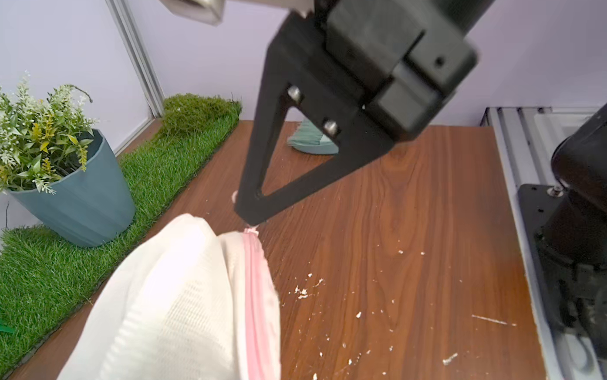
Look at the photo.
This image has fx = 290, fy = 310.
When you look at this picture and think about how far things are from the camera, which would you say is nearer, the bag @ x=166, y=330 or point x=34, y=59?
The bag @ x=166, y=330.
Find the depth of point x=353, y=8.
Roughly 10.5 cm.
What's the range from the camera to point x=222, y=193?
Roughly 48.5 cm.
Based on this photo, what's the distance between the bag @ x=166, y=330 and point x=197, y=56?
Roughly 62.9 cm.
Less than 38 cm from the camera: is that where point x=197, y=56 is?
No.
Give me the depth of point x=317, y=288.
Roughly 34.6 cm.
